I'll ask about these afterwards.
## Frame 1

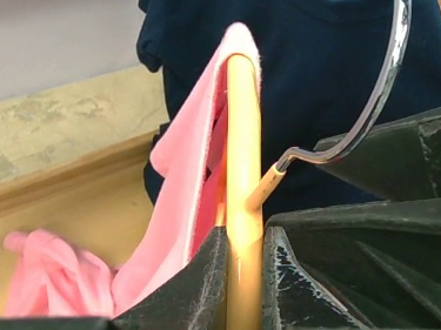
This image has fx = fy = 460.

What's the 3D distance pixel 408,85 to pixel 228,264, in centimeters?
~25.1 centimeters.
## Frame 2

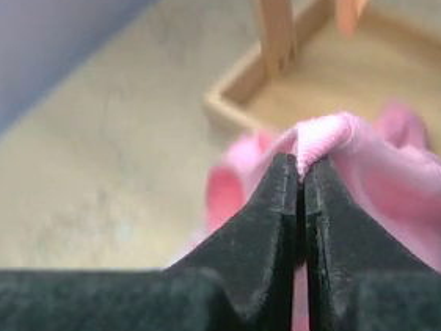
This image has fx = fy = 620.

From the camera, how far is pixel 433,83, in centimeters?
~71.5 centimeters.
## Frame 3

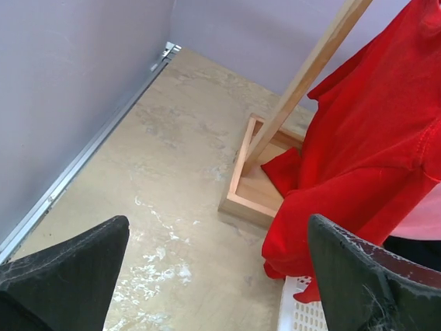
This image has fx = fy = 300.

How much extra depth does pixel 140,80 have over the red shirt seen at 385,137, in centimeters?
~41.5 centimeters.
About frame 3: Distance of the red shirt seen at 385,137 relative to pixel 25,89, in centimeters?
~41.9 centimeters.
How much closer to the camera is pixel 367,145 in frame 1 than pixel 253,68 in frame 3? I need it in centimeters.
62.3 centimeters.
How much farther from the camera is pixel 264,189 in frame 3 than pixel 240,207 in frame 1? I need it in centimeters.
48.7 centimeters.
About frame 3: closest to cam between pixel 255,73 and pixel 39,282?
Pixel 39,282.
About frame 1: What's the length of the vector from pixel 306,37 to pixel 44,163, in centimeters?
~42.0 centimeters.
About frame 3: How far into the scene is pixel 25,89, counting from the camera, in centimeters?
~37.4 centimeters.
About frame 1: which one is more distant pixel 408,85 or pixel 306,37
Pixel 306,37.
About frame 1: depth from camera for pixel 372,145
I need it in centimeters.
~18.9 centimeters.
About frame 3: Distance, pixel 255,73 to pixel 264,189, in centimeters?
~35.7 centimeters.
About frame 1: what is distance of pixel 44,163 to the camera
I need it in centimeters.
~64.4 centimeters.
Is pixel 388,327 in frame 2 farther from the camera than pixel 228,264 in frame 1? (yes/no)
No.
